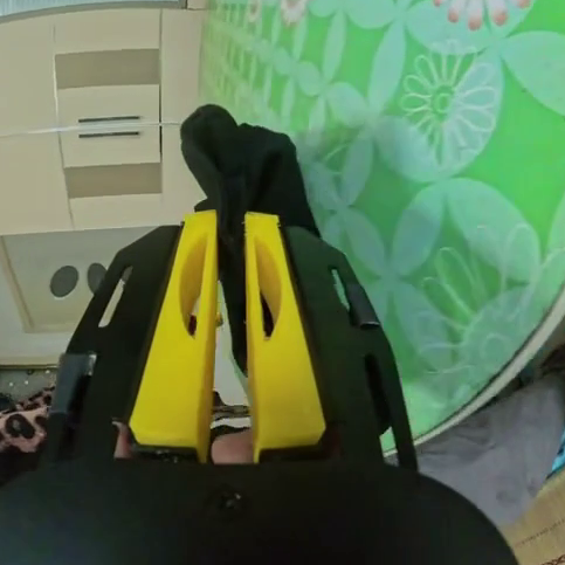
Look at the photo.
Estimate the camera's range to point x=452, y=184. Answer: 150 mm
How much distance separates the camera from point x=38, y=367? Answer: 2210 mm
At what distance from the camera does point x=52, y=107 appear? Answer: 930 mm
Verify: point x=178, y=205 has smaller depth from the camera than point x=308, y=25. Answer: no
I want to know how far point x=330, y=147 is from the camera. Answer: 254 mm
Give the depth of point x=133, y=160 relative to the camera. Answer: 1179 mm
Now find how far point x=38, y=367 is from point x=133, y=160. Answer: 2166 mm
